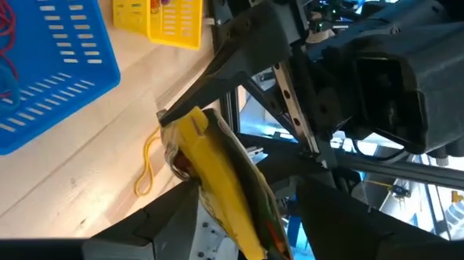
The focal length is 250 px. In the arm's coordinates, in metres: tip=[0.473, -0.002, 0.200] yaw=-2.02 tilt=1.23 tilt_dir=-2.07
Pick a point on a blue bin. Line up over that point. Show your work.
Blue bin: at (62, 55)
Going straight down, the gripper lands at: (19, 143)
Gap right in the picture ≈ 0.078 m
Gap up in the picture ≈ 0.047 m
Picture right, in the arm's axes = (cos(yaw), sin(yaw)) = (cos(-2.02), sin(-2.02)) = (-0.434, -0.901)
Picture up, in the arm's axes = (-sin(yaw), cos(yaw)) = (0.901, -0.434)
Move = gap right · picture right + gap up · picture up = 0.078 · (-0.434, -0.901) + 0.047 · (0.901, -0.434) = (0.008, -0.091) m
Goal = tip + move = (0.473, -0.002) + (0.008, -0.091) = (0.481, -0.093) m
Length of the move = √(0.008² + (-0.091)²) = 0.091 m
Lined up to begin with (within 0.02 m)? 0.091 ≥ 0.02, so no
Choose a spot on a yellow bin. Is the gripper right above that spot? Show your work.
Yellow bin: at (169, 23)
Going straight down, the gripper lands at: (19, 143)
Gap right in the picture ≈ 0.242 m
Gap up in the picture ≈ 0.078 m
Picture right, in the arm's axes = (cos(yaw), sin(yaw)) = (cos(-2.02), sin(-2.02)) = (-0.434, -0.901)
Picture up, in the arm's axes = (-sin(yaw), cos(yaw)) = (0.901, -0.434)
Move = gap right · picture right + gap up · picture up = 0.242 · (-0.434, -0.901) + 0.078 · (0.901, -0.434) = (-0.035, -0.252) m
Goal = tip + move = (0.473, -0.002) + (-0.035, -0.252) = (0.438, -0.254) m
Length of the move = √((-0.035)² + (-0.252)²) = 0.254 m
Lined up (within 0.02 m)? 0.254 ≥ 0.02, so no
